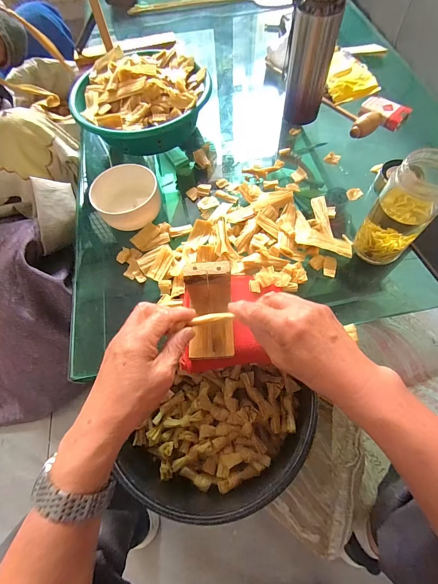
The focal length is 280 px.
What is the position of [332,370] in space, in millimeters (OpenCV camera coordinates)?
(103, 71, 253)

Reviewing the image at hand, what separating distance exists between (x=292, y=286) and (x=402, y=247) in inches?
6.31

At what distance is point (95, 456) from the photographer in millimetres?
221

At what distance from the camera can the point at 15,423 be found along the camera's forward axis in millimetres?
767

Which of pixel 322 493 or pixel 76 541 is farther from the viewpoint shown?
pixel 322 493

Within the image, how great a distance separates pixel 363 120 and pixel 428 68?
2.263 ft

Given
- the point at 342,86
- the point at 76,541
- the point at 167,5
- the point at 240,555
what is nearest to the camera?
the point at 76,541

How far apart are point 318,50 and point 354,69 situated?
0.18 meters

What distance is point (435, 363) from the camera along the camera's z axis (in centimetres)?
65.5

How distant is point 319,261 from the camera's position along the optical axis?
16.85 inches

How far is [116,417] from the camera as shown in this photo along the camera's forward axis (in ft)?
0.76

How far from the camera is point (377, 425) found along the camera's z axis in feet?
0.79

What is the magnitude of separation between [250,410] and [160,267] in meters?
0.28

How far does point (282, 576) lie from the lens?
0.61 m

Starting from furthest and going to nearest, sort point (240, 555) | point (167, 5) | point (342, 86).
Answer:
point (167, 5) → point (240, 555) → point (342, 86)

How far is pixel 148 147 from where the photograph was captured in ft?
1.74

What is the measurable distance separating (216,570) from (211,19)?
1.42 m

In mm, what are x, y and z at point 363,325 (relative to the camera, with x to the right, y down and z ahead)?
(345, 79, 667)

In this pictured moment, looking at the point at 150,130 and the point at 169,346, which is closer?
the point at 169,346

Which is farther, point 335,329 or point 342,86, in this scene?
point 342,86

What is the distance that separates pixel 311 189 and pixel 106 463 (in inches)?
32.42

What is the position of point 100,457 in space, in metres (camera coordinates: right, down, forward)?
(-0.094, 0.132, 0.224)

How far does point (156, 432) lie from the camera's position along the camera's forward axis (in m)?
0.47
